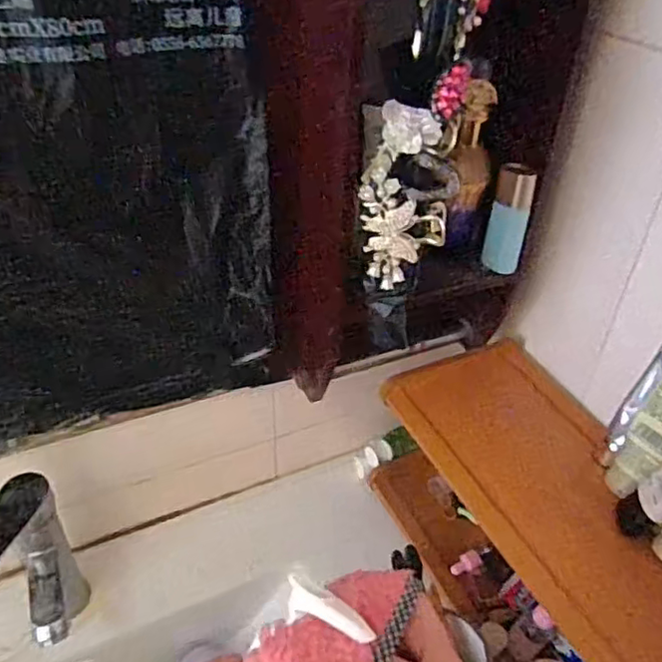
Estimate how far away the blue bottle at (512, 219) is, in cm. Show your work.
Edge pixels: (520, 163), (497, 274)
Actual size: about 10.9 cm
Size in the image = sqrt((520 - 497)^2 + (274 - 163)^2) = 113 px
Focal length: about 620 px
Distance = focal length * actual size / size in the image = 620 * 10.9 / 113 = 59.8 cm
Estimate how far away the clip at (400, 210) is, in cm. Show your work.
Edge pixels: (392, 99), (402, 283)
Actual size: about 13.7 cm
Size in the image = sqrt((402 - 392)^2 + (283 - 99)^2) = 184 px
Distance = focal length * actual size / size in the image = 620 * 13.7 / 184 = 46.2 cm
